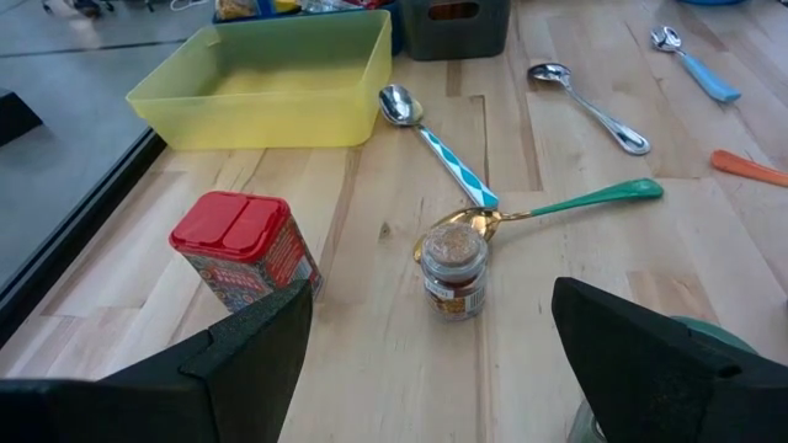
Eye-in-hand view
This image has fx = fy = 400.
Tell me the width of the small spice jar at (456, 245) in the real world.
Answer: 0.037 m
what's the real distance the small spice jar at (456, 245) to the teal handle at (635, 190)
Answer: 0.169 m
